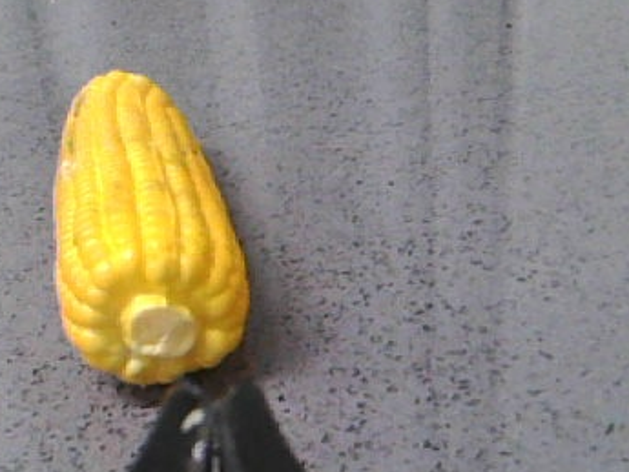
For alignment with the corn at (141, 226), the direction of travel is left.
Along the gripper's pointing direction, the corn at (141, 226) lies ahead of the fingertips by 0.11 metres.
